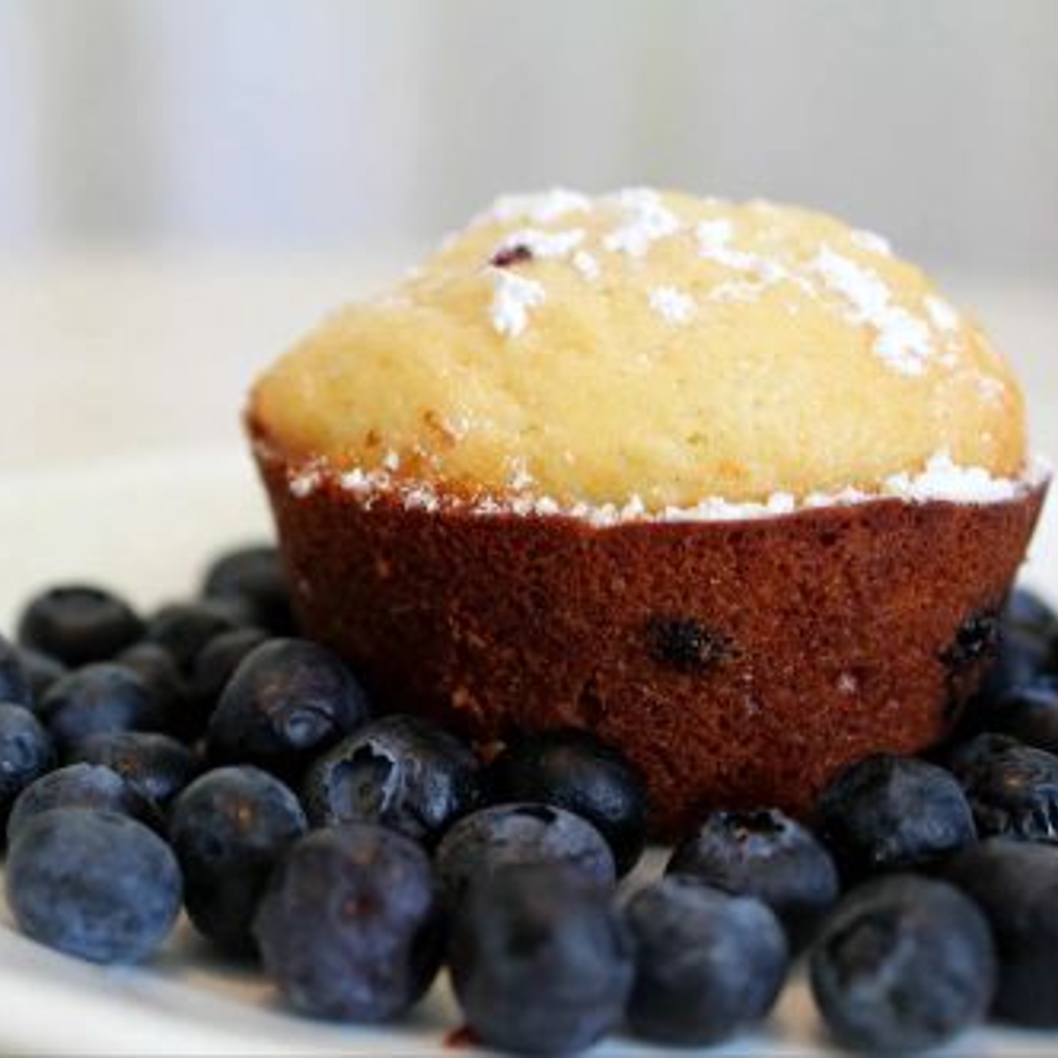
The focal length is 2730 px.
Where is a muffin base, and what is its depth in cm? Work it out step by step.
Position in the image: (667, 629)
Endpoints: (297, 603), (992, 648)
Size in pixels = √((992 - 297)² + (648 - 603)²) = 696 px
Physical size ≈ 6.0 cm
Depth = focal length × physical size / size in pixels = 2730 × 6.0 / 696 = 23.5 cm
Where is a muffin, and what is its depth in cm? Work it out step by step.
Position in the image: (654, 489)
Endpoints: (253, 438), (1030, 533)
Size in pixels = √((1030 - 253)² + (533 - 438)²) = 783 px
Physical size ≈ 6.8 cm
Depth = focal length × physical size / size in pixels = 2730 × 6.8 / 783 = 23.7 cm
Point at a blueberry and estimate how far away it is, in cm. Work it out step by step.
Position in the image: (352, 922)
Endpoints: (339, 1018), (361, 826)
Size in pixels = √((361 - 339)² + (1018 - 826)²) = 193 px
Physical size ≈ 1.4 cm
Depth = focal length × physical size / size in pixels = 2730 × 1.4 / 193 = 19.8 cm
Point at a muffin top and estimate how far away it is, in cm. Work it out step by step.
Position in the image: (651, 368)
Endpoints: (256, 387), (1002, 368)
Size in pixels = √((1002 - 256)² + (387 - 368)²) = 746 px
Physical size ≈ 6.4 cm
Depth = focal length × physical size / size in pixels = 2730 × 6.4 / 746 = 23.4 cm
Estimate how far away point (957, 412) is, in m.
0.24
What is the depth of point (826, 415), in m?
0.23
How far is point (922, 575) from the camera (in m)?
0.23
